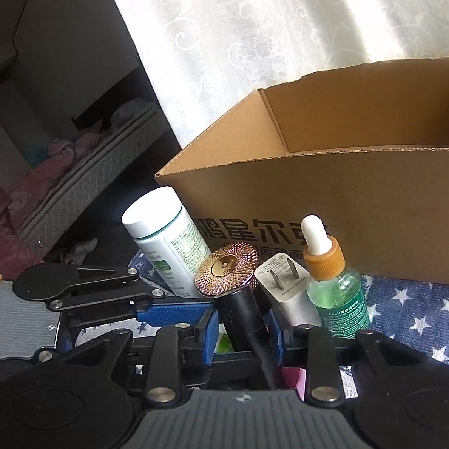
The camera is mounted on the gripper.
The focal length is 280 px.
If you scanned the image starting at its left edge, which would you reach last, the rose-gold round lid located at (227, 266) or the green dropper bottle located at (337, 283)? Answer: the green dropper bottle
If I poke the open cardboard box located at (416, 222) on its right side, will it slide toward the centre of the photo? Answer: yes
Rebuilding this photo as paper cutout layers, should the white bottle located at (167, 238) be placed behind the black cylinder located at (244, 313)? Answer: yes
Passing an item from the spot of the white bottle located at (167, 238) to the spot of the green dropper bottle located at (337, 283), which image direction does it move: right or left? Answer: right
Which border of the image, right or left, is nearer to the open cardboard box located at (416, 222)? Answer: right
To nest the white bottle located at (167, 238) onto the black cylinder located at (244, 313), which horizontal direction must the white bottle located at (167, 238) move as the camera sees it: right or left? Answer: right
